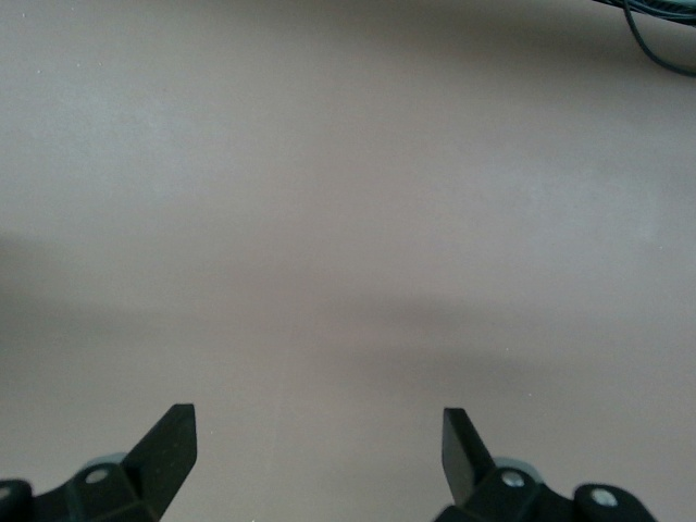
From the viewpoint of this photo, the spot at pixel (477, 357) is 22.9 inches away.
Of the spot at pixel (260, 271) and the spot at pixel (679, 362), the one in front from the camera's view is the spot at pixel (260, 271).
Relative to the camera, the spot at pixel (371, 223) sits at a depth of 21.3 inches.
